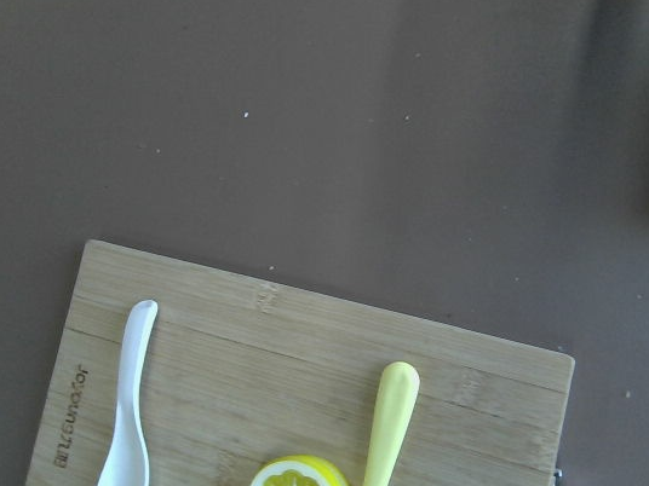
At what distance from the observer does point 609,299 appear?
12.47 inches

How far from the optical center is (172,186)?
40.7cm

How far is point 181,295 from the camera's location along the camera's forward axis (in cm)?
37.5

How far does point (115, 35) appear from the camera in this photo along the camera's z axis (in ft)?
1.43

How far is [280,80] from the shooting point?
39.2 cm

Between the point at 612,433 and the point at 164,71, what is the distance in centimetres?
38.2

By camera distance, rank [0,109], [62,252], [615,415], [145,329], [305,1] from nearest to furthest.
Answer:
[615,415]
[145,329]
[305,1]
[62,252]
[0,109]

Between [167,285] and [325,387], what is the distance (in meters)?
0.13

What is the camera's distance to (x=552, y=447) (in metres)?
0.30

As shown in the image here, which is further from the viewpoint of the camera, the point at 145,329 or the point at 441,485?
the point at 145,329

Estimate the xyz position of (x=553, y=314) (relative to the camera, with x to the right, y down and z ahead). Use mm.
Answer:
(135, 42, 324)

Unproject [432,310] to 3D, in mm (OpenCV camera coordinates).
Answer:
(67, 42, 344)

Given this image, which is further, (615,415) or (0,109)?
(0,109)

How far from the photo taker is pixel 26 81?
1.490 feet

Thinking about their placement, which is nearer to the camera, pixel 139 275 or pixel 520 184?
pixel 520 184

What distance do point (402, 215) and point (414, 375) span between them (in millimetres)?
100

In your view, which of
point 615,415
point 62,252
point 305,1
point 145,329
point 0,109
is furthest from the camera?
point 0,109

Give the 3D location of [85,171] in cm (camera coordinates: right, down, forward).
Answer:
(-18.0, -5.4, 42.9)

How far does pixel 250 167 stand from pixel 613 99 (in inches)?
9.26

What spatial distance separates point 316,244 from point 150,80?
0.18m

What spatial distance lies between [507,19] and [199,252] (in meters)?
0.26

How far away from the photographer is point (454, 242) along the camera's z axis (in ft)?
1.13

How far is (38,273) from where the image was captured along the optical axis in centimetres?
43.1
